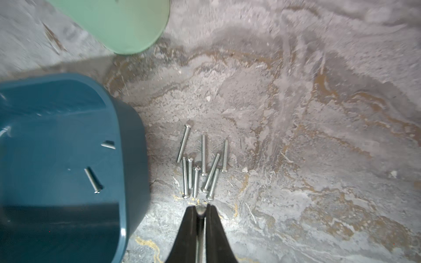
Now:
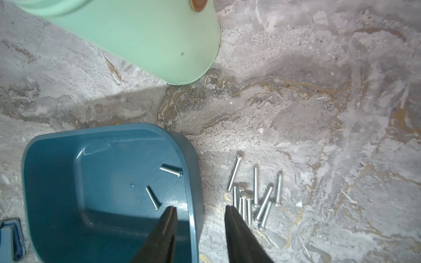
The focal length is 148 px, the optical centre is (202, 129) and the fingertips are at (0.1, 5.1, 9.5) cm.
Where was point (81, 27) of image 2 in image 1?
out of view
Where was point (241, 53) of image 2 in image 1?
[189, 23]
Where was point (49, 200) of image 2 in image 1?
out of view
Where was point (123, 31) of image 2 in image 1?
out of view
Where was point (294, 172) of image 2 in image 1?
[239, 137]
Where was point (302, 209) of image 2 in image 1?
[247, 174]
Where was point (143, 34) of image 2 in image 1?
out of view
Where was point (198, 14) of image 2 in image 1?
out of view
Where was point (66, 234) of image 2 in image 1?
out of view
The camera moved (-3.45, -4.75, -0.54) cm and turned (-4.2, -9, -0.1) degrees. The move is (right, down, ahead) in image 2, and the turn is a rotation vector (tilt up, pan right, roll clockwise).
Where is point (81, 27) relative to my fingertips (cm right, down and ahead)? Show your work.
Match in image 1: out of view, so can't triangulate
Estimated depth ≈ 8.3 cm
Right of the camera ≈ -6.8 cm
Down from the camera ≈ -5.4 cm
Offset = (right, down, depth) - fingertips = (-6.8, -5.4, 8.3) - (0.1, 5.1, 9.5) = (-6.9, -10.5, -1.2) cm
If I closed now, would that point be between the fingertips? no
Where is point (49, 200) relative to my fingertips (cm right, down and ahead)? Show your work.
Match in image 1: out of view, so can't triangulate
Estimated depth ≈ 21.6 cm
Right of the camera ≈ -22.5 cm
Down from the camera ≈ 9.8 cm
Offset = (right, down, depth) - fingertips = (-22.5, 9.8, 21.6) - (0.1, 5.1, 9.5) = (-22.6, 4.7, 12.1) cm
If I closed now, would that point be between the fingertips? no
